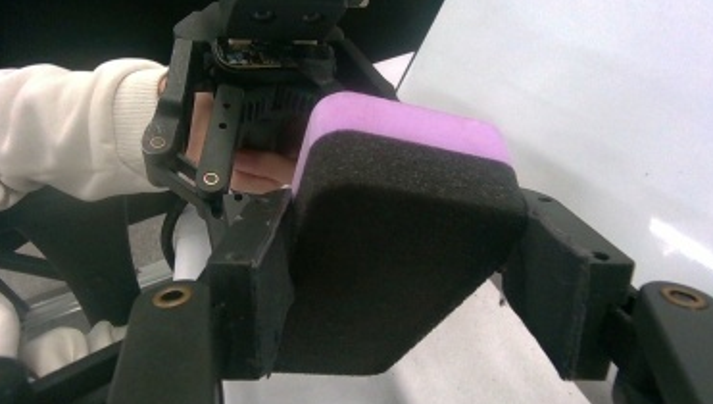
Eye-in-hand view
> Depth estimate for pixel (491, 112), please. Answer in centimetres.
25.2 centimetres.
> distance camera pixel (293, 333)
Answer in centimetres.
11.0 centimetres.
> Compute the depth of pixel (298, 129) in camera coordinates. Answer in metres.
0.185 metres.
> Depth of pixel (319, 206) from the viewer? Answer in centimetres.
7.8 centimetres.
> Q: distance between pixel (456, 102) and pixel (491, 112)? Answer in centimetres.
3.8 centimetres.
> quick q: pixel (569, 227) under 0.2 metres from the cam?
Yes.
